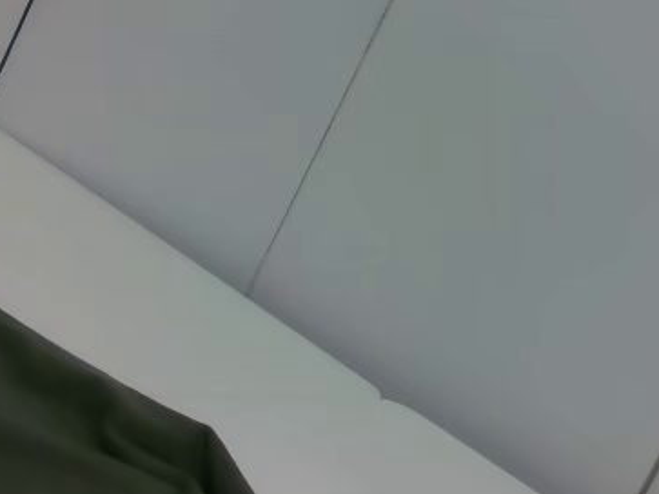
the surface at (x=289, y=382) camera distance ... 81 cm
the surface at (x=360, y=326) camera distance ... 98 cm
the surface at (x=24, y=29) camera distance ... 118 cm
the surface at (x=507, y=434) camera distance ... 91 cm
the surface at (x=363, y=0) camera distance ... 101 cm
the surface at (x=93, y=345) camera distance ... 68 cm
